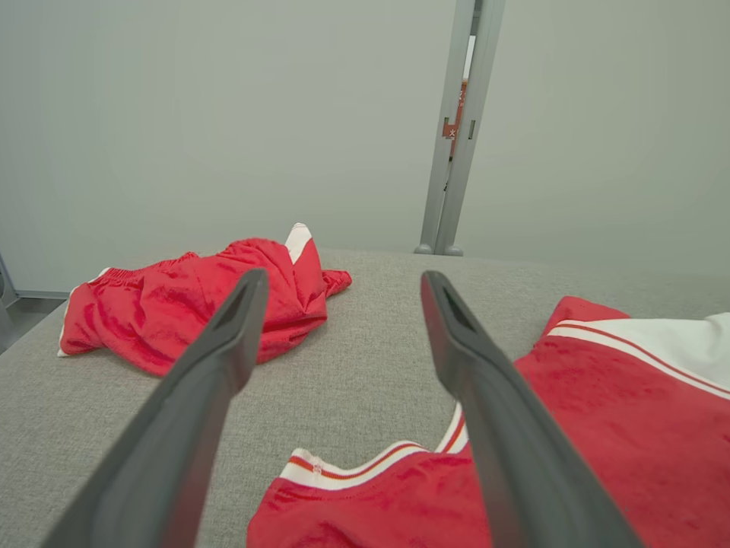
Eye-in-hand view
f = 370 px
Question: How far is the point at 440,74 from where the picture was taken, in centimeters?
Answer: 64.9 centimeters.

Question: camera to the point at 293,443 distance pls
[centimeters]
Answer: 22.7 centimeters.

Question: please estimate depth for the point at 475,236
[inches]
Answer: 31.6 inches.

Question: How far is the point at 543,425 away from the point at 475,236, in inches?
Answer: 30.4 inches.

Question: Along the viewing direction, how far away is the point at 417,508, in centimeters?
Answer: 16.9 centimeters.

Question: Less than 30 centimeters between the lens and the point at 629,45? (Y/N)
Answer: N.

